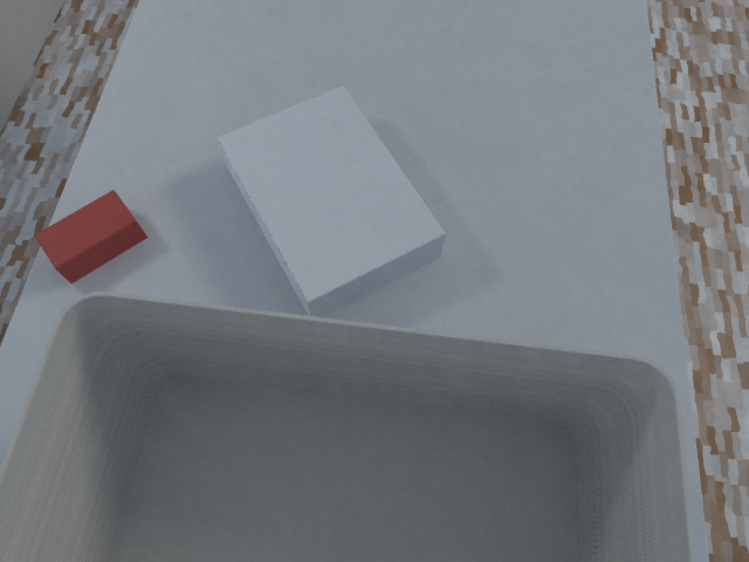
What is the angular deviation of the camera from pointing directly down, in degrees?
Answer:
25
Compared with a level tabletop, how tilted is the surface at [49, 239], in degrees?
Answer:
0
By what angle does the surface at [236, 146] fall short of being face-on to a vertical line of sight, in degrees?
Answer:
0
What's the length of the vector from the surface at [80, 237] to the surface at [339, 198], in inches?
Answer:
8.7
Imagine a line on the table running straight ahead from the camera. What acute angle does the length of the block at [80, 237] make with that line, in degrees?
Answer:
50
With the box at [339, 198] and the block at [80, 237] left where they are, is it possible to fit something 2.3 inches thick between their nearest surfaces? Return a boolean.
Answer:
true
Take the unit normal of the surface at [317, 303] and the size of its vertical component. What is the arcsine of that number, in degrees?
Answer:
1
